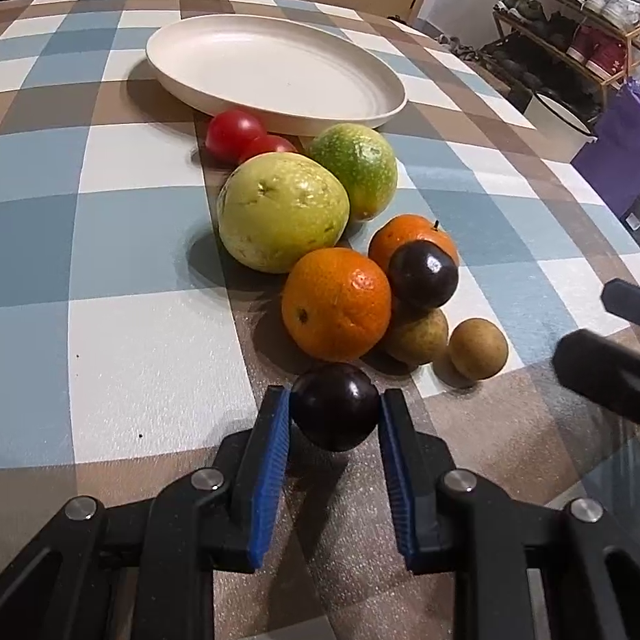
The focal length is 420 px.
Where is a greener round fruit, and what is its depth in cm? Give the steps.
Pixel: (356, 170)
Opposite edges: (332, 126), (386, 208)
Size in pixels = √((386 − 332)² + (208 − 126)²) = 98 px
Real size ≈ 5.3 cm
Distance from the camera = focal length × real size ÷ size in pixels = 420 × 5.3 ÷ 98 = 22.7 cm
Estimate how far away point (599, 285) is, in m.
0.304
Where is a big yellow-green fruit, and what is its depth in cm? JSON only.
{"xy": [281, 211], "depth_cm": 16.8}
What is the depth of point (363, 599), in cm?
12.2
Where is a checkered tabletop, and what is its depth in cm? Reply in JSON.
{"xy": [4, 246], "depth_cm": 16.6}
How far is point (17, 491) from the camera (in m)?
0.108
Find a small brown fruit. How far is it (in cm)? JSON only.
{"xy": [418, 335], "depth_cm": 17.8}
